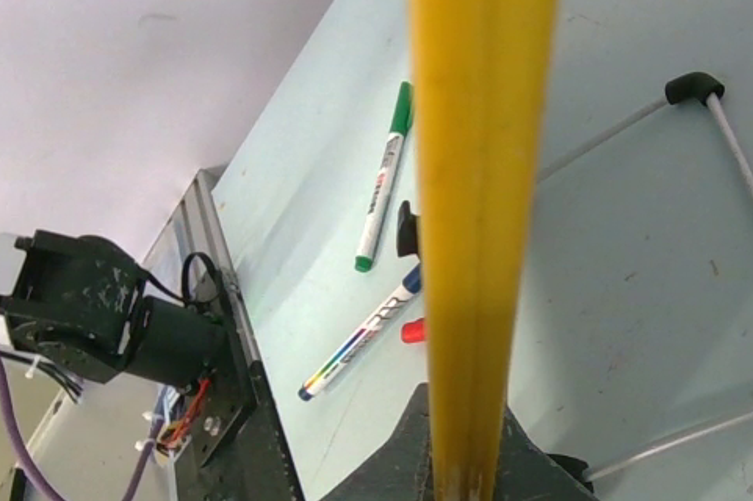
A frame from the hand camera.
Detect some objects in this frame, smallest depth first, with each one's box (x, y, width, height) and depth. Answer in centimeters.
- blue marker: [299, 265, 124, 136]; 37.9 cm
- green marker: [355, 81, 58, 191]; 46.2 cm

